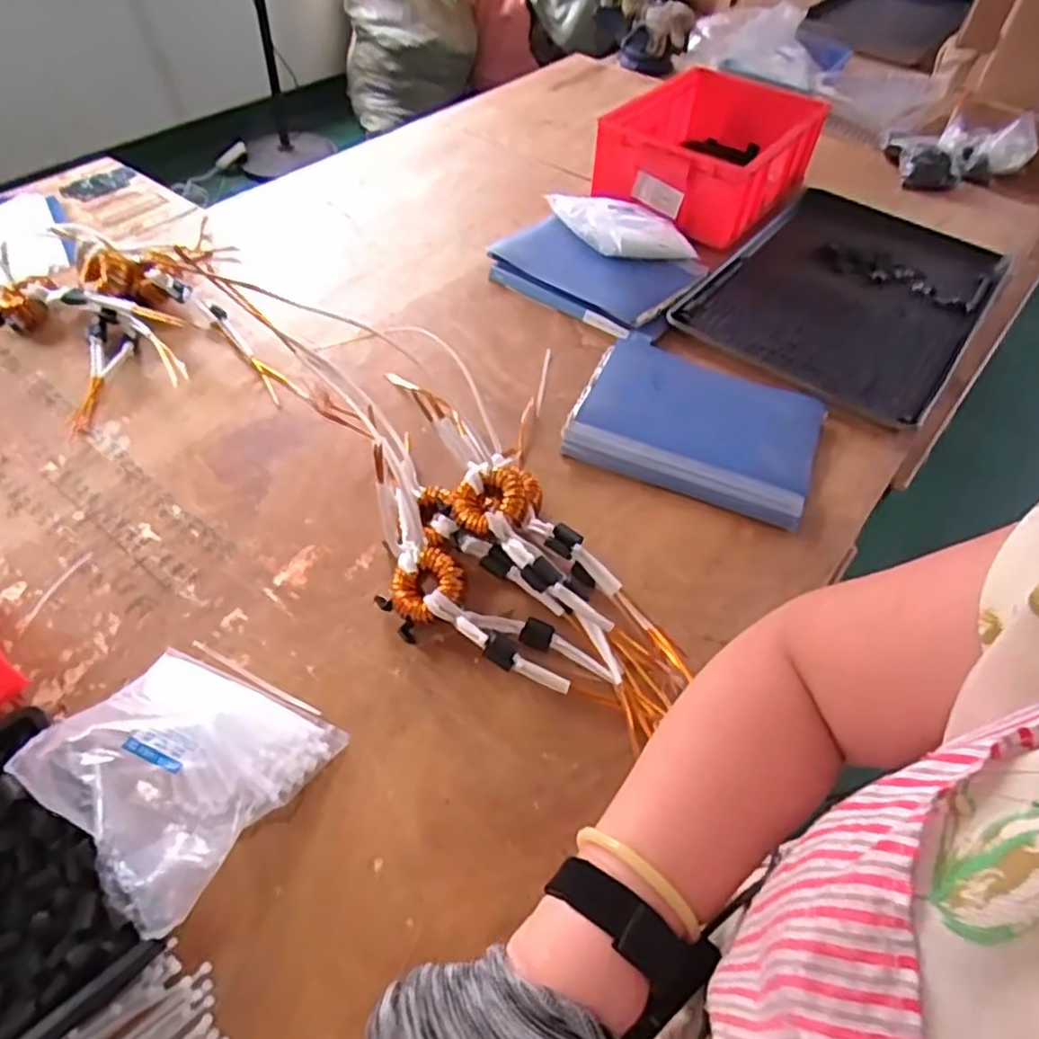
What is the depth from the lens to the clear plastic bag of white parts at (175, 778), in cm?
59.7
